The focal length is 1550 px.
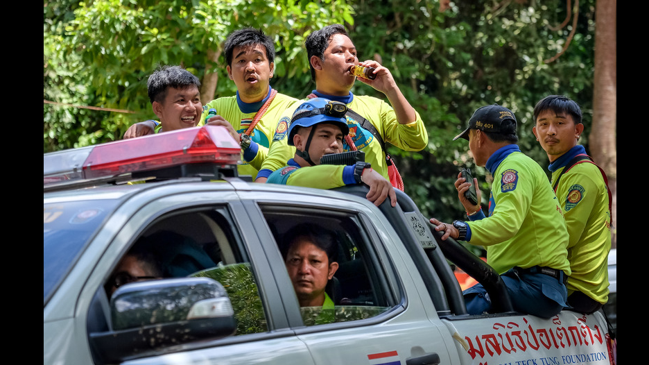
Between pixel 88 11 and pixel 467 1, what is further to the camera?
pixel 467 1

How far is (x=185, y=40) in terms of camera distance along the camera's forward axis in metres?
15.3

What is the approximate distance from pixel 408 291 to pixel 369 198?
0.60 meters

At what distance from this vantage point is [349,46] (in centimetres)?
938

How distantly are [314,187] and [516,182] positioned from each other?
1.18 meters

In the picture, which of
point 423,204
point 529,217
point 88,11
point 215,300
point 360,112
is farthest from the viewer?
point 423,204

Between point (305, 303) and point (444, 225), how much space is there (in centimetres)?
185

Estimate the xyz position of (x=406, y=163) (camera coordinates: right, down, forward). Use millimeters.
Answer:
(1362, -316, 25652)

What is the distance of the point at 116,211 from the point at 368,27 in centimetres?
1876

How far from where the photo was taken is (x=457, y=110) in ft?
86.6

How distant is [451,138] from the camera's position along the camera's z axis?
22.9 m

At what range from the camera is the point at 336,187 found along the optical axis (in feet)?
21.8

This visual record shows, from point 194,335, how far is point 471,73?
23144 millimetres

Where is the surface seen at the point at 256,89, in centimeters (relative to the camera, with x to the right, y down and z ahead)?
(-41, -56, 937)

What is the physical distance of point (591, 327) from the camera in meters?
7.44

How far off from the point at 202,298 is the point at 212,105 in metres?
5.84

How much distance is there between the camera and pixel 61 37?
17891 millimetres

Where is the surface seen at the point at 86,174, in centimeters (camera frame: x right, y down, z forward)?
(-83, -3, 538)

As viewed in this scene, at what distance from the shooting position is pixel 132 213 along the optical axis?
4.38 meters

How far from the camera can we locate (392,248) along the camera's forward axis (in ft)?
19.7

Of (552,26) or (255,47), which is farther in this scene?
(552,26)

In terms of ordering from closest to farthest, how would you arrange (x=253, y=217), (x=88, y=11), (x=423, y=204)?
(x=253, y=217) < (x=88, y=11) < (x=423, y=204)

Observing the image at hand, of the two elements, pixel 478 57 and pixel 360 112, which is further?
pixel 478 57
